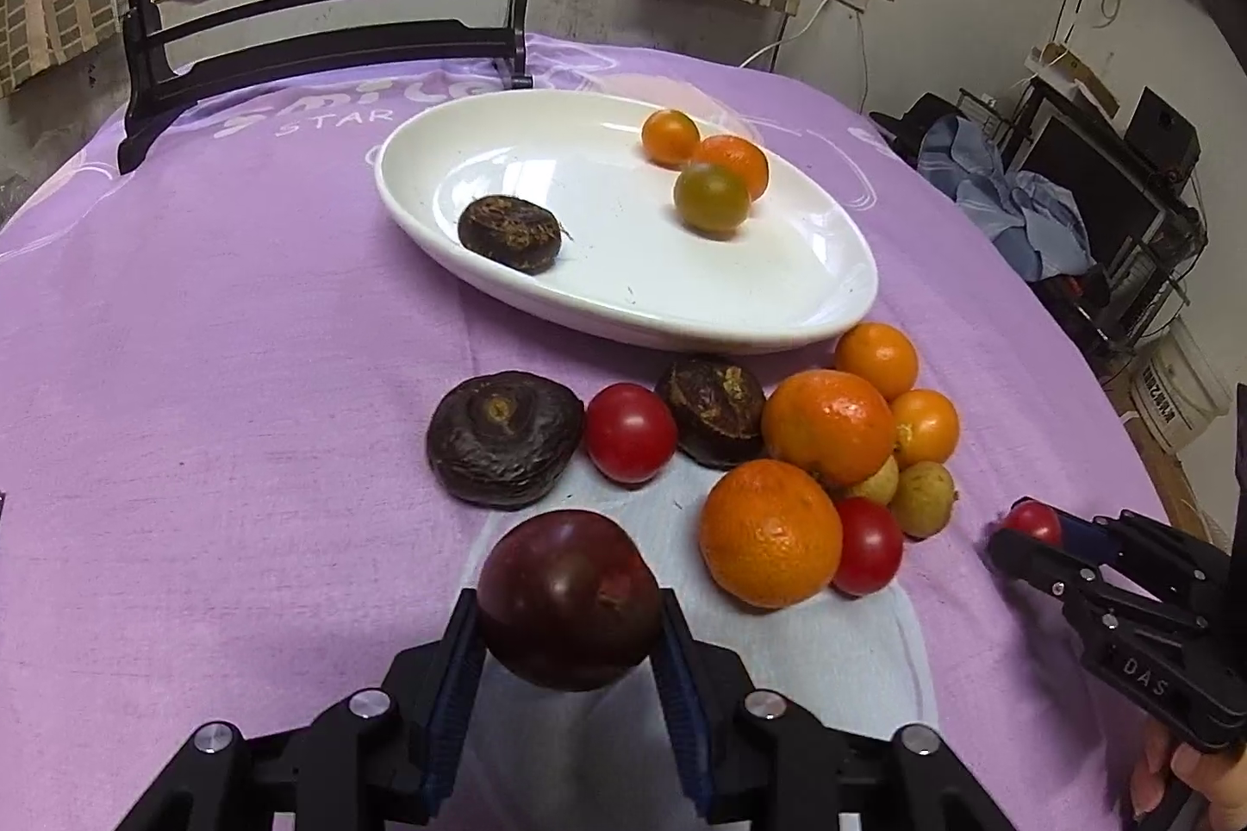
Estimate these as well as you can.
(1) From the viewpoint of someone facing the lens, which side is the greenish fruit located at column 712, row 198 on when compared to the large dark wrinkled fruit located at column 502, row 438, left or right?
(A) left
(B) right
Solution: (A)
(2) If the lens is focused on the greenish fruit located at column 712, row 198, should I tell the photographer to turn the focus nearer or farther to sharpen the small tomato located at column 630, row 431?
(A) farther
(B) nearer
Solution: (B)
(3) Leave the rightmost of the two items and take the other. Which one gets taken, the large dark wrinkled fruit located at column 502, row 438 or the greenish fruit located at column 712, row 198?
(A) the greenish fruit
(B) the large dark wrinkled fruit
Solution: (B)
